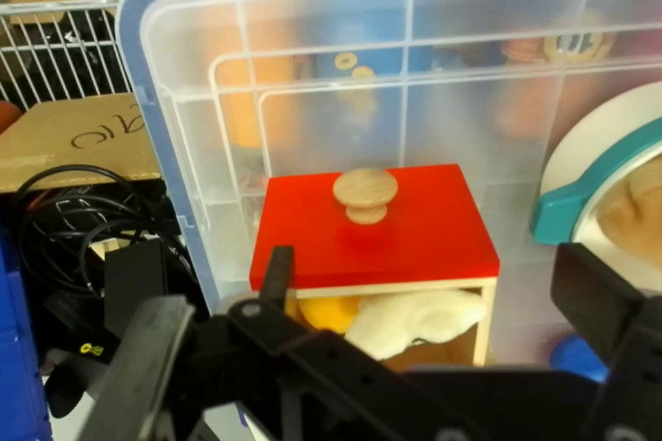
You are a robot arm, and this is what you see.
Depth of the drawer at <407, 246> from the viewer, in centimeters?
22.8cm
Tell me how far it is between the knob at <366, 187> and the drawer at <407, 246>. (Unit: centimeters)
3.5cm
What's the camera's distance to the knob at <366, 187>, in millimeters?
236mm
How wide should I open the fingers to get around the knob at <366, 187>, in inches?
1.2in
